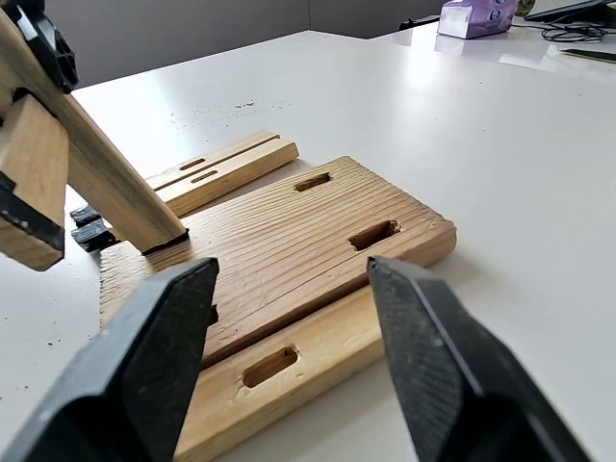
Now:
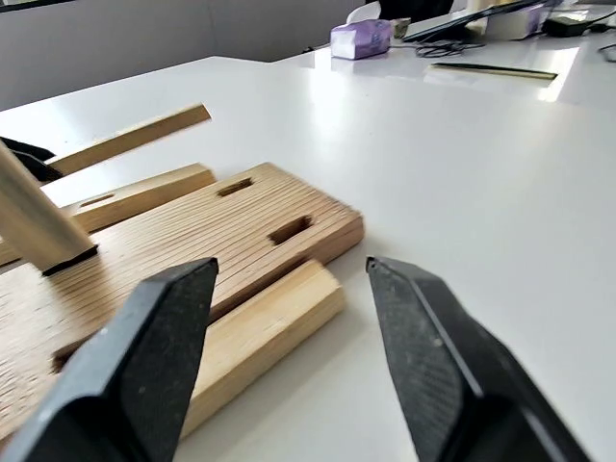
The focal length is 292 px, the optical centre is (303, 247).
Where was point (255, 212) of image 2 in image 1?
[337, 211]
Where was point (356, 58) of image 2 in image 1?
[468, 37]
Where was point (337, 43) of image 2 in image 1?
[447, 19]
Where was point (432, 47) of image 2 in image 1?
[564, 29]
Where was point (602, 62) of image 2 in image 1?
out of view
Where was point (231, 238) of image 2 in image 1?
[310, 237]
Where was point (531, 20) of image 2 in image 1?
out of view
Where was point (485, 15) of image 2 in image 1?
out of view
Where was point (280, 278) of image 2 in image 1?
[357, 290]
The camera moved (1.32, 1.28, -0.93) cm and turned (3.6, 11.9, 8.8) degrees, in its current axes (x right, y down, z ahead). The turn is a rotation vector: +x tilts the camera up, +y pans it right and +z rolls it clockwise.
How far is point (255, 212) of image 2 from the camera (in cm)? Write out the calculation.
Match in image 1: (337, 211)
Lens distortion: small
Without the rotation = (337, 211) rotated by (-3.6, -11.9, -8.8) degrees = (272, 229)
Shift in x = 272 - 255 = 17 px
Pixels from centre = 272 - 303 = -31 px
Depth = (focal length * move right - pixels from centre * move ahead) / shift = (292 * 1.32 - (-31) * (-0.93)) / 17 = (385.44 - 28.83) / 17 = 356.61 / 17 = 21.0 cm
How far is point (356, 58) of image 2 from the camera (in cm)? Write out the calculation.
Match in image 1: (468, 37)
Lens distortion: small
Without the rotation = (468, 37) rotated by (-3.6, -11.9, -8.8) degrees = (363, 62)
Shift in x = 363 - 356 = 7 px, too small to triangulate
Depth by eye: about 69.3 cm
